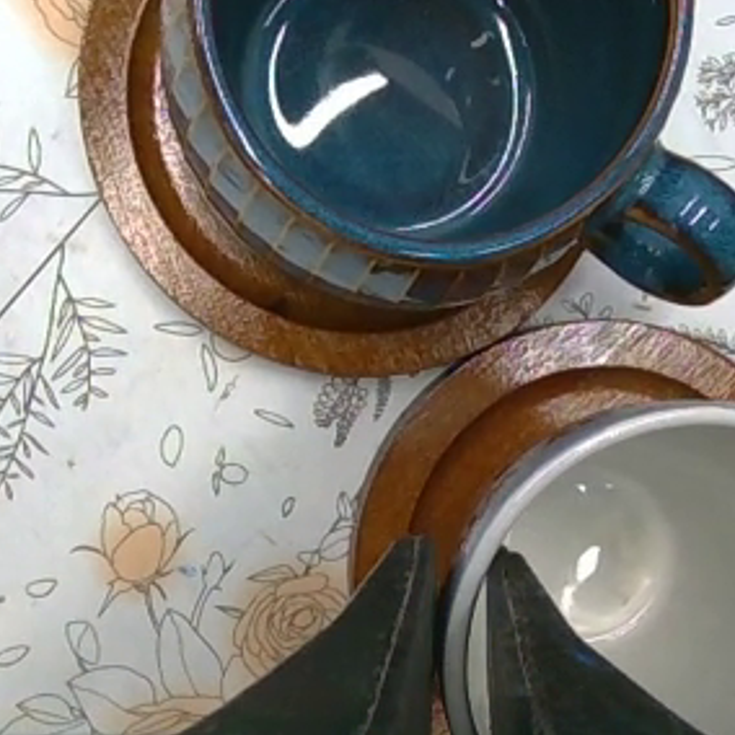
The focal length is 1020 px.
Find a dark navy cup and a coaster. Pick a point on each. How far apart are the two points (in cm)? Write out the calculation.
Dark navy cup: at (430, 14), depth ≈ 20.0 cm
Coaster: at (539, 381), depth ≈ 21.8 cm
Gap in the image plane ≈ 7.5 cm
Depth gap = 21.8 - 20.0 = 1.8 cm
Distance = √(gap in the image plane² + depth gap²) = √(7.5² + 1.8²) = 7.7 cm
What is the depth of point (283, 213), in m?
0.15
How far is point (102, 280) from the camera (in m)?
0.21
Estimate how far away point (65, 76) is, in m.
0.20
